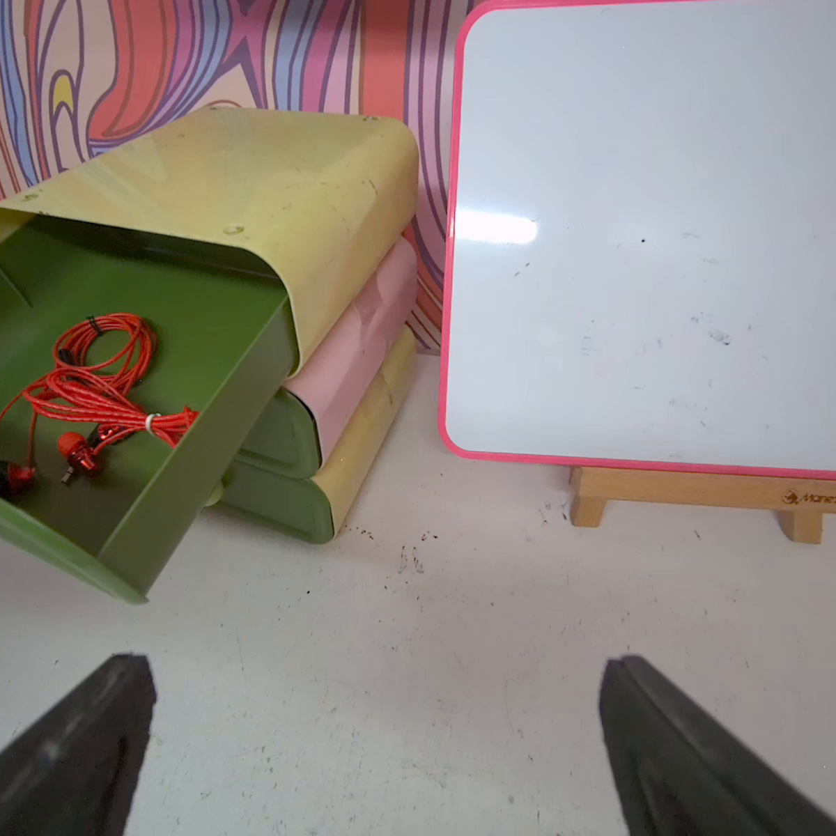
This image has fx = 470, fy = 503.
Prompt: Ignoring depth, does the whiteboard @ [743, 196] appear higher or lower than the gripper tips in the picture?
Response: higher

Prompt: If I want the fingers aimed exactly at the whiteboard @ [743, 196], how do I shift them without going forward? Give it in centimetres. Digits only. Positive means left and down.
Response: (-22.9, -7.3)

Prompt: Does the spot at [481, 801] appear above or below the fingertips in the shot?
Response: below

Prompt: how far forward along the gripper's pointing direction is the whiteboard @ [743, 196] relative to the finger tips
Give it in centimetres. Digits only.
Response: 26.8

